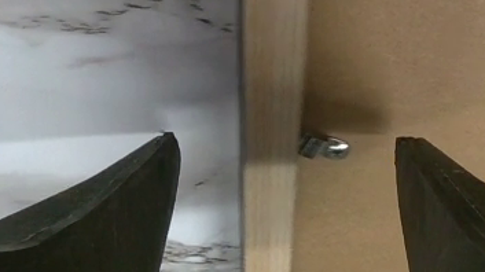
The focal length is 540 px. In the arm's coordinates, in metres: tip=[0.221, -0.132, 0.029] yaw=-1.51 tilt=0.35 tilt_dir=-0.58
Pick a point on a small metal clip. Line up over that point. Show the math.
Small metal clip: pixel (315, 144)
Going straight down, the gripper lands at: (289, 143)
Gap right in the picture ≈ 0.010 m
Gap up in the picture ≈ -0.008 m
Picture right, in the arm's axes = (cos(yaw), sin(yaw)) = (cos(-1.51), sin(-1.51)) = (0.061, -0.998)
Picture up, in the arm's axes = (-sin(yaw), cos(yaw)) = (0.998, 0.061)
Move = gap right × picture right + gap up × picture up = 0.010 × (0.061, -0.998) + (-0.008) × (0.998, 0.061) = (-0.007, -0.010) m
Goal = tip + move = (0.221, -0.132) + (-0.007, -0.010) = (0.214, -0.142) m
Distance to move = √((-0.007)² + (-0.010)²) = 0.012 m
Lined up to begin with (within 0.02 m)? 0.012 < 0.02, so yes
